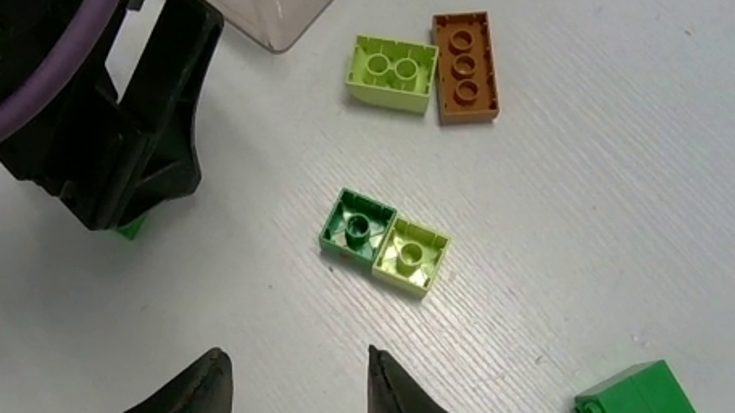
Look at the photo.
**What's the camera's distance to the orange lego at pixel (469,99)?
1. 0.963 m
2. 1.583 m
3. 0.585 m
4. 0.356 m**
4. 0.356 m

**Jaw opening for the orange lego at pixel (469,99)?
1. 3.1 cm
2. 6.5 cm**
1. 3.1 cm

